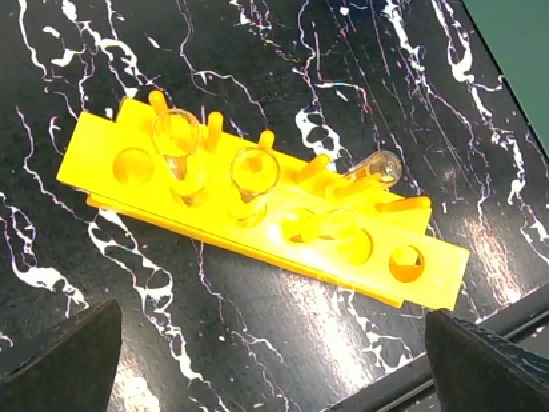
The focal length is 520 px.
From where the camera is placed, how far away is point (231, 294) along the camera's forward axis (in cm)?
36.5

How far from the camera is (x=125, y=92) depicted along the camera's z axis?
373 mm

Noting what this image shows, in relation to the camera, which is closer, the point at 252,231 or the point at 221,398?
the point at 252,231

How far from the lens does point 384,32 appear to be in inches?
15.88

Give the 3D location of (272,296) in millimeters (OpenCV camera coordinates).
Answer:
(-1, 65, 369)

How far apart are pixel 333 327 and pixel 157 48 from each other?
236mm

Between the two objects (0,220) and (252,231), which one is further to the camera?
(0,220)

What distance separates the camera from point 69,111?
36.6cm

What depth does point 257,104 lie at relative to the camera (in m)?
0.384

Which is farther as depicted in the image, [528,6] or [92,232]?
[528,6]

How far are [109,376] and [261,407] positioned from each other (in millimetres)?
246

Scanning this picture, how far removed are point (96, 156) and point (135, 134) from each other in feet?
0.076

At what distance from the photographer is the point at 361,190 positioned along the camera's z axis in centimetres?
28.6

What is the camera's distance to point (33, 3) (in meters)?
0.372

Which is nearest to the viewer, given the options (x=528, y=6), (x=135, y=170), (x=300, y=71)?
(x=135, y=170)

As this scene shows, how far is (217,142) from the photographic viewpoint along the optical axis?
28.5 cm

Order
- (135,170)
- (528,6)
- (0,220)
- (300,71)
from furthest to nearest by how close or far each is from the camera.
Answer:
(528,6)
(300,71)
(0,220)
(135,170)

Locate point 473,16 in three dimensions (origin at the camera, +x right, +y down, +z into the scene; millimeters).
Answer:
(155, -147, 414)

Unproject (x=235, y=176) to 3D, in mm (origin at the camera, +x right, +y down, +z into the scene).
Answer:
(-20, -15, 270)

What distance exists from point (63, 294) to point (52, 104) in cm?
13.0

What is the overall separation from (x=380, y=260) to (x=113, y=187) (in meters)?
0.150

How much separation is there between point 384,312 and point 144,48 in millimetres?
257

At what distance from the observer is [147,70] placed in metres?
0.377
